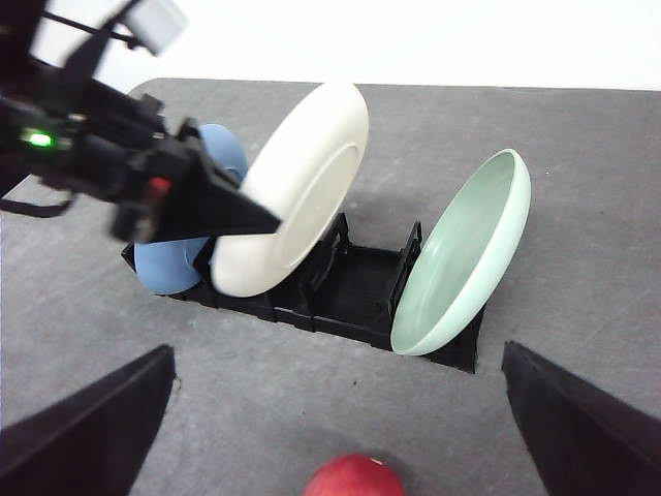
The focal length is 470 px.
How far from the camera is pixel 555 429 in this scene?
0.094 m

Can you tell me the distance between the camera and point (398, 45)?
0.750m

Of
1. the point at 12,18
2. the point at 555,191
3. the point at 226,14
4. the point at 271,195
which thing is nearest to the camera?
the point at 12,18

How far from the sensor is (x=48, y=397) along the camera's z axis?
1.713 ft

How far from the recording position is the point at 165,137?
11.46 inches

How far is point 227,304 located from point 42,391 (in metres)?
0.228

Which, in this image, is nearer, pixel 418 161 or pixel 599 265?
pixel 599 265

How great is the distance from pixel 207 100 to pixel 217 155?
0.489 metres

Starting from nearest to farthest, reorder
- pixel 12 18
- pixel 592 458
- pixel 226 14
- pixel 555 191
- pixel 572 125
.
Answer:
pixel 592 458 → pixel 12 18 → pixel 555 191 → pixel 572 125 → pixel 226 14

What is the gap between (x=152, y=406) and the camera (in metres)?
0.102

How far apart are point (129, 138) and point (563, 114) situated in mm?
578

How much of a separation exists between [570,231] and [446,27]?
37.2 centimetres

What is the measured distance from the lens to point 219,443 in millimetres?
439

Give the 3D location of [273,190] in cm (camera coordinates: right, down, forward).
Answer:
(-4.6, -3.9, 32.7)

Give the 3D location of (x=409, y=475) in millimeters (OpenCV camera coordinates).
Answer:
(58, 189, 387)

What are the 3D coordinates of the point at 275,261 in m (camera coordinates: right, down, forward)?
(-0.053, 0.013, 0.386)

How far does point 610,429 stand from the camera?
0.078 metres

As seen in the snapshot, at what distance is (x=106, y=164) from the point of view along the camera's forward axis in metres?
0.272

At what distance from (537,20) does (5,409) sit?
2.680 feet

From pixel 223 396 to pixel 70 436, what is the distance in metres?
0.415

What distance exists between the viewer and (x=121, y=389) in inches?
3.72

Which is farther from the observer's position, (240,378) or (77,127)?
(240,378)

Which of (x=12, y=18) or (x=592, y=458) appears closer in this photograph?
(x=592, y=458)
